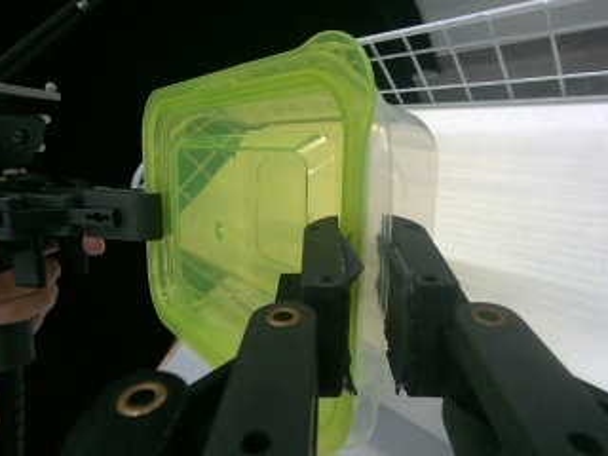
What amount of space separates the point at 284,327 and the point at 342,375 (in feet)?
0.065

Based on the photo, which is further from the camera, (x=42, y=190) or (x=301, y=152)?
(x=42, y=190)

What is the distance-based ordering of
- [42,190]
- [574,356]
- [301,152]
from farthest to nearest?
[574,356], [42,190], [301,152]

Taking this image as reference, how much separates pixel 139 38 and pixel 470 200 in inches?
38.10

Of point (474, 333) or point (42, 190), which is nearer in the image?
point (474, 333)

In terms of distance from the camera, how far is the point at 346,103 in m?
0.103

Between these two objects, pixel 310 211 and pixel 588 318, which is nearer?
pixel 310 211

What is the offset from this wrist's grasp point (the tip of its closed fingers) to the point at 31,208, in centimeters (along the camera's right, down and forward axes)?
(-14.8, -1.6, 9.6)

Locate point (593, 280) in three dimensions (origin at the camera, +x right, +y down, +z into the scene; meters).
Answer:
(0.229, 0.041, 0.312)

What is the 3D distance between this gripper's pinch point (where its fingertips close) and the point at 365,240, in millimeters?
14

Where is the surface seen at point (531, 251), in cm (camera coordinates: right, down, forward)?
(20.3, 2.1, 35.8)

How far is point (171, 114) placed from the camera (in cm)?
23.2

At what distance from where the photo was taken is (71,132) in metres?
1.024

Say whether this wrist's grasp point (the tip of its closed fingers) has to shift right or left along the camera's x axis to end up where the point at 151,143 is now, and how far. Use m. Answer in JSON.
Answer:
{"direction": "left", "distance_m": 0.103}

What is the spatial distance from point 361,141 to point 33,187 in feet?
0.732

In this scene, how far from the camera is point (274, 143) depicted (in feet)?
0.607

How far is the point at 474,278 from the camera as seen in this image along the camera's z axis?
37.3 cm

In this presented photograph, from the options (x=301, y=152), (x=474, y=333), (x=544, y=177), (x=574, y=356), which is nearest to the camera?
(x=474, y=333)

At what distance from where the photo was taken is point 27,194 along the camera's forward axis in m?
0.216

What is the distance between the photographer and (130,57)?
105.4 cm

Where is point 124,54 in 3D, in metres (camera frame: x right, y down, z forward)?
(-0.444, -0.432, 1.045)

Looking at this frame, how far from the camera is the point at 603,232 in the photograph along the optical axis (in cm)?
33.0

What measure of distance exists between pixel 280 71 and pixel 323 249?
0.271 feet

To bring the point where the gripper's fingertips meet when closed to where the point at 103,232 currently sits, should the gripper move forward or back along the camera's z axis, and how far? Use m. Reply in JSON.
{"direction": "forward", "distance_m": 0.102}

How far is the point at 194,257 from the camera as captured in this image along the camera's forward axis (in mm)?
246

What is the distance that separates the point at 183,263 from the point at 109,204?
0.058 meters
